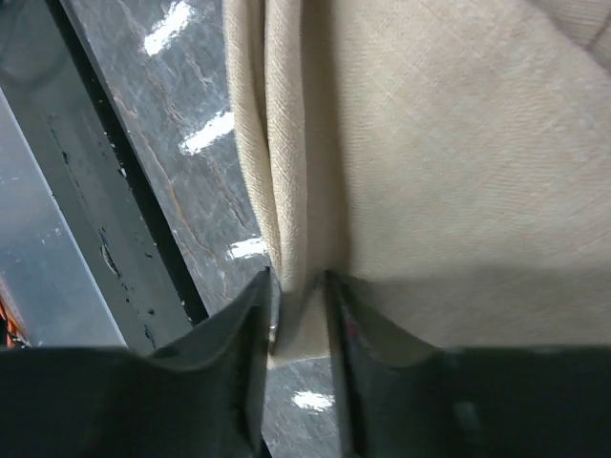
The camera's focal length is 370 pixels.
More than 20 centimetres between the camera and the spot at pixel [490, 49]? no
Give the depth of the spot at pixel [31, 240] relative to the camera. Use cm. 37.8 centimetres
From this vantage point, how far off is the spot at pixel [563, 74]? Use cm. 8.8 centimetres
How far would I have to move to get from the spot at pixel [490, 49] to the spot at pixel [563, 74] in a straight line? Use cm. 1.8 centimetres
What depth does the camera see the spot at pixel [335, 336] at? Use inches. 4.2 inches
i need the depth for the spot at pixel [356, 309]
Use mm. 103 millimetres
